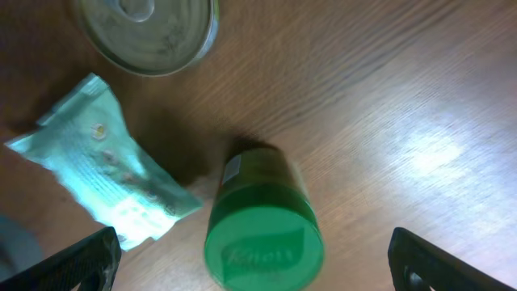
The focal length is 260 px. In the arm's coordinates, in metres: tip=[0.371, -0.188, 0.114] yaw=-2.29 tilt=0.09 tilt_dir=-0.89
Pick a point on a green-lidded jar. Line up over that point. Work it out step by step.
Green-lidded jar: at (262, 230)
Spot straight below the gripper: (254, 138)
Gap right in the image ≈ 0.004 m
Gap up in the image ≈ -0.023 m
Image right, in the arm's axes = (cos(yaw), sin(yaw)) = (cos(-2.29), sin(-2.29)) = (-0.659, -0.752)
Image up, in the arm's axes = (-sin(yaw), cos(yaw)) = (0.752, -0.659)
Move = gap right × image right + gap up × image up = 0.004 × (-0.659, -0.752) + (-0.023) × (0.752, -0.659) = (-0.020, 0.012) m
Goal = tip + move = (0.371, -0.188) + (-0.020, 0.012) = (0.351, -0.176) m
Length of the move = √((-0.020)² + 0.012²) = 0.023 m
Lined up already (within 0.02 m)? 0.023 ≥ 0.02, so no
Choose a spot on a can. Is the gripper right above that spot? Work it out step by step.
Can: at (149, 29)
Spot straight below the gripper: (254, 138)
Gap right in the image ≈ -0.061 m
Gap up in the image ≈ 0.077 m
Image right, in the arm's axes = (cos(yaw), sin(yaw)) = (cos(-2.29), sin(-2.29)) = (-0.659, -0.752)
Image up, in the arm's axes = (-sin(yaw), cos(yaw)) = (0.752, -0.659)
Move = gap right × image right + gap up × image up = -0.061 × (-0.659, -0.752) + 0.077 × (0.752, -0.659) = (0.098, -0.005) m
Goal = tip + move = (0.371, -0.188) + (0.098, -0.005) = (0.469, -0.193) m
Length of the move = √(0.098² + (-0.005)²) = 0.098 m
Lined up (within 0.02 m)? 0.098 ≥ 0.02, so no
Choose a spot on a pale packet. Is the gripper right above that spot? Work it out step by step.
Pale packet: at (106, 165)
Spot straight below the gripper: (254, 138)
Gap right in the image ≈ -0.097 m
Gap up in the image ≈ -0.006 m
Image right, in the arm's axes = (cos(yaw), sin(yaw)) = (cos(-2.29), sin(-2.29)) = (-0.659, -0.752)
Image up, in the arm's axes = (-sin(yaw), cos(yaw)) = (0.752, -0.659)
Move = gap right × image right + gap up × image up = -0.097 × (-0.659, -0.752) + (-0.006) × (0.752, -0.659) = (0.059, 0.077) m
Goal = tip + move = (0.371, -0.188) + (0.059, 0.077) = (0.430, -0.111) m
Length of the move = √(0.059² + 0.077²) = 0.097 m
Lined up (within 0.02 m)? 0.097 ≥ 0.02, so no
